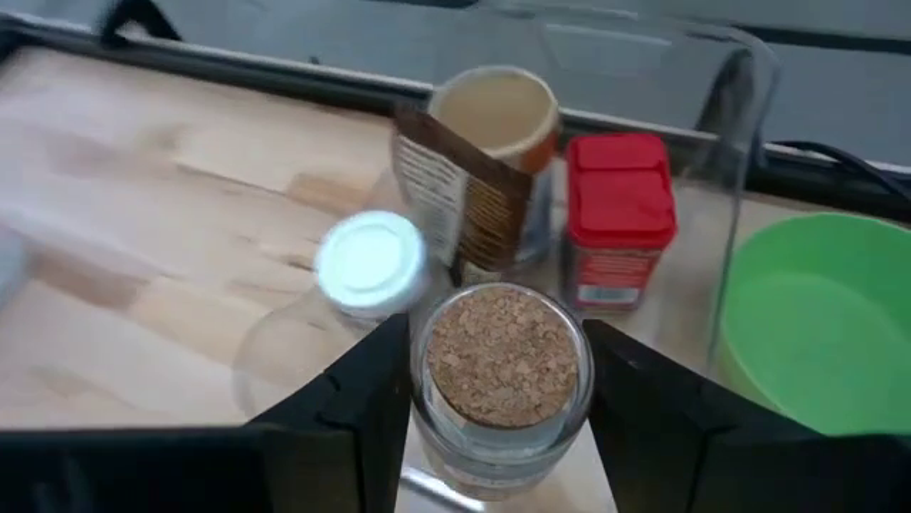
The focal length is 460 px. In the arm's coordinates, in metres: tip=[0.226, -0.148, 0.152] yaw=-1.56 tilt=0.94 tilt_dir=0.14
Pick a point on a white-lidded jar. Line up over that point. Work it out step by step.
White-lidded jar: pixel (369, 264)
Where the gripper would land: (501, 338)
Error right in the picture: about -0.055 m
Error up in the picture: about 0.056 m
Picture right, in the arm's axes = (cos(yaw), sin(yaw)) = (cos(-1.56), sin(-1.56)) = (0.011, -1.000)
Picture up, in the arm's axes = (-sin(yaw), cos(yaw)) = (1.000, 0.011)
Move = error right * picture right + error up * picture up = -0.055 * (0.011, -1.000) + 0.056 * (1.000, 0.011) = (0.055, 0.056) m
Target = tip + move = (0.226, -0.148) + (0.055, 0.056) = (0.281, -0.092) m
Distance to move = sqrt(0.055^2 + 0.056^2) = 0.078 m
Lined up before moving (within 0.02 m)? 0.078 >= 0.02, so no
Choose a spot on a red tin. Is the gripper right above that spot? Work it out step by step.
Red tin: pixel (618, 214)
Where the gripper would land: (501, 338)
Error right in the picture: about 0.051 m
Error up in the picture: about 0.088 m
Picture right, in the arm's axes = (cos(yaw), sin(yaw)) = (cos(-1.56), sin(-1.56)) = (0.011, -1.000)
Picture up, in the arm's axes = (-sin(yaw), cos(yaw)) = (1.000, 0.011)
Move = error right * picture right + error up * picture up = 0.051 * (0.011, -1.000) + 0.088 * (1.000, 0.011) = (0.089, -0.050) m
Target = tip + move = (0.226, -0.148) + (0.089, -0.050) = (0.315, -0.198) m
Distance to move = sqrt(0.089^2 + (-0.050)^2) = 0.102 m
Lined up (within 0.02 m)? 0.102 >= 0.02, so no
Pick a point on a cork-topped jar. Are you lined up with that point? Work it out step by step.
Cork-topped jar: pixel (501, 374)
Where the gripper would land: (501, 338)
Error right in the picture: about 0.001 m
Error up in the picture: about -0.013 m
Picture right, in the arm's axes = (cos(yaw), sin(yaw)) = (cos(-1.56), sin(-1.56)) = (0.011, -1.000)
Picture up, in the arm's axes = (-sin(yaw), cos(yaw)) = (1.000, 0.011)
Move = error right * picture right + error up * picture up = 0.001 * (0.011, -1.000) + (-0.013) * (1.000, 0.011) = (-0.013, -0.001) m
Target = tip + move = (0.226, -0.148) + (-0.013, -0.001) = (0.213, -0.149) m
Distance to move = sqrt((-0.013)^2 + (-0.001)^2) = 0.013 m
Lined up (within 0.02 m)? 0.013 < 0.02, so yes
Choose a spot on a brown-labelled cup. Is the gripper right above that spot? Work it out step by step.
Brown-labelled cup: pixel (498, 110)
Where the gripper would land: (501, 338)
Error right in the picture: about 0.001 m
Error up in the picture: about 0.128 m
Picture right, in the arm's axes = (cos(yaw), sin(yaw)) = (cos(-1.56), sin(-1.56)) = (0.011, -1.000)
Picture up, in the arm's axes = (-sin(yaw), cos(yaw)) = (1.000, 0.011)
Move = error right * picture right + error up * picture up = 0.001 * (0.011, -1.000) + 0.128 * (1.000, 0.011) = (0.128, 0.000) m
Target = tip + move = (0.226, -0.148) + (0.128, 0.000) = (0.354, -0.148) m
Distance to move = sqrt(0.128^2 + 0.000^2) = 0.128 m
Lined up (within 0.02 m)? 0.128 >= 0.02, so no
